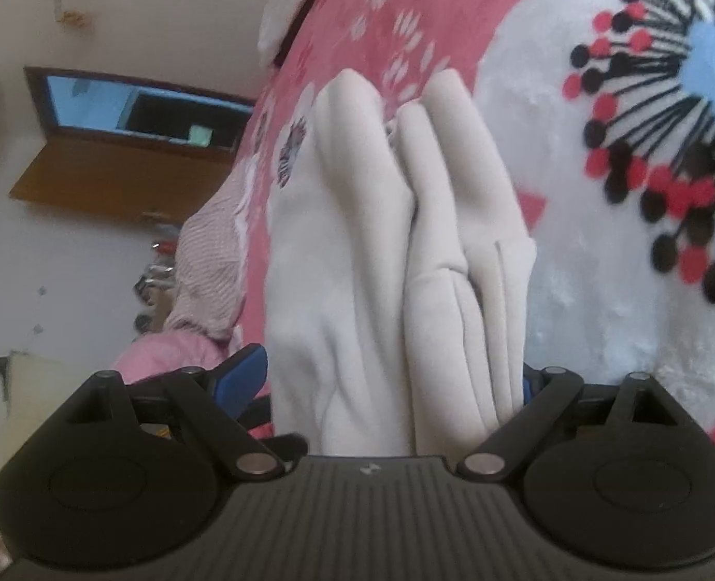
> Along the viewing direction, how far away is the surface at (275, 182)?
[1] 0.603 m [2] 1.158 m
[1] 0.603 m
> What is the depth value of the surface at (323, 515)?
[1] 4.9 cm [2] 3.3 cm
[1] 4.9 cm
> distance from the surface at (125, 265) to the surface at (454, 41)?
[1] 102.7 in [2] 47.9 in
[1] 102.7 in
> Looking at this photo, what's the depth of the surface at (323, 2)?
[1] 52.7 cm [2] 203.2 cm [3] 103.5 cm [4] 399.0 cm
[1] 52.7 cm
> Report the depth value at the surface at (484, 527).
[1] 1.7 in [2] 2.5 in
[1] 1.7 in
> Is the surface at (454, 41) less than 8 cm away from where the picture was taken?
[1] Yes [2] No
[2] No
